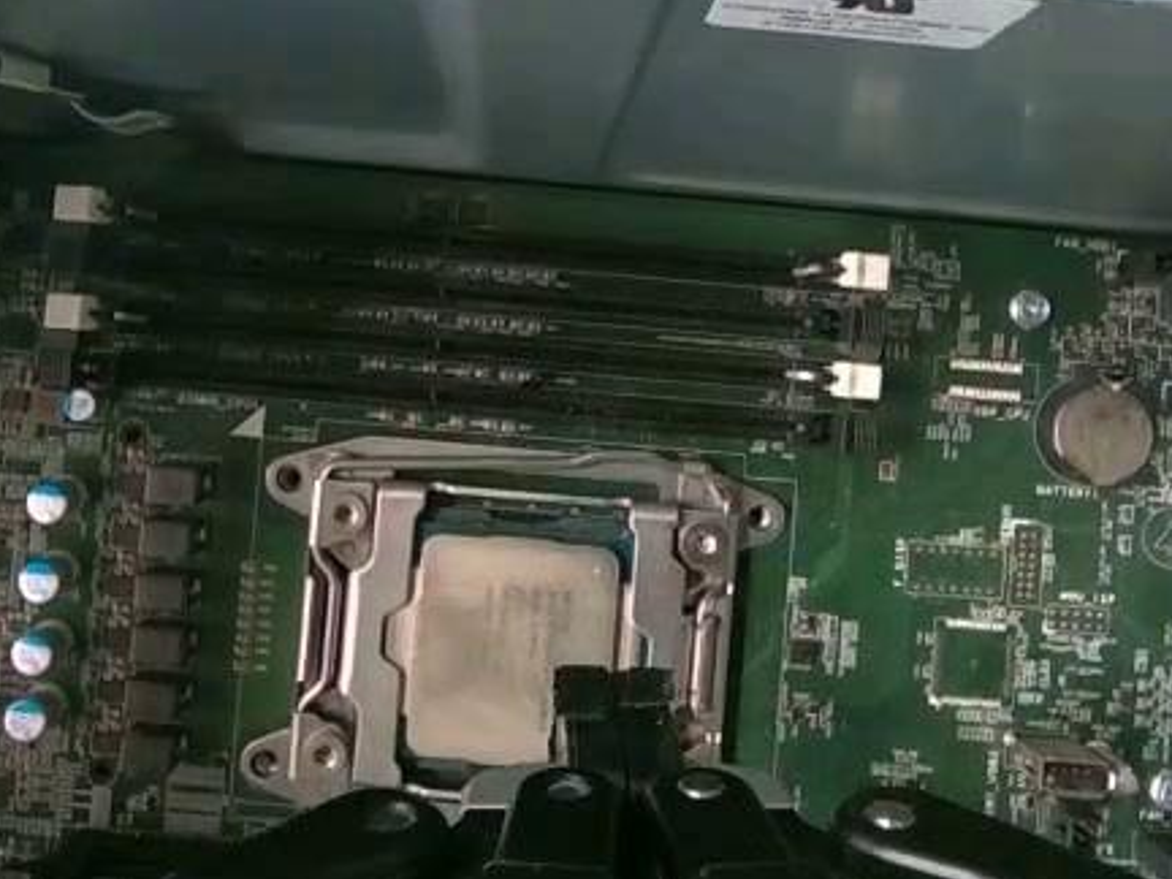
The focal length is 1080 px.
**Find the coin battery. Give the pixel, then the depth in cm. Return JSON.**
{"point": [1094, 430], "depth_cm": 21}

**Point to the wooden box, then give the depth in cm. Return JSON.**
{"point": null, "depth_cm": null}

